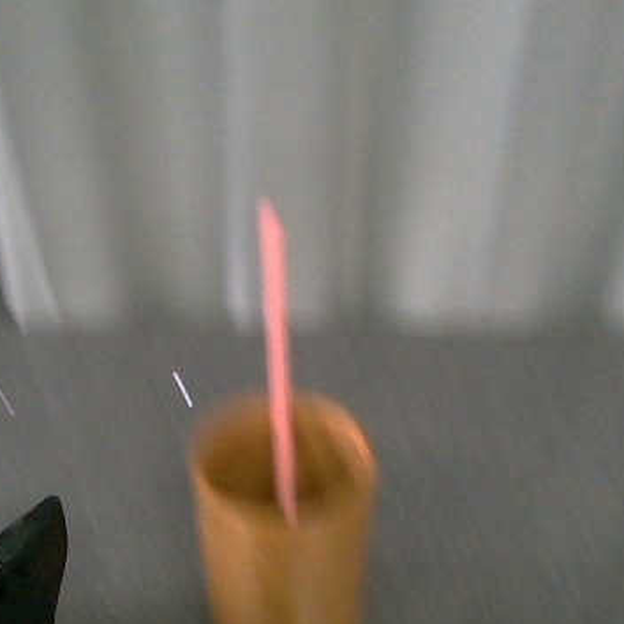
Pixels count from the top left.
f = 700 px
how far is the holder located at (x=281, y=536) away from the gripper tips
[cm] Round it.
19

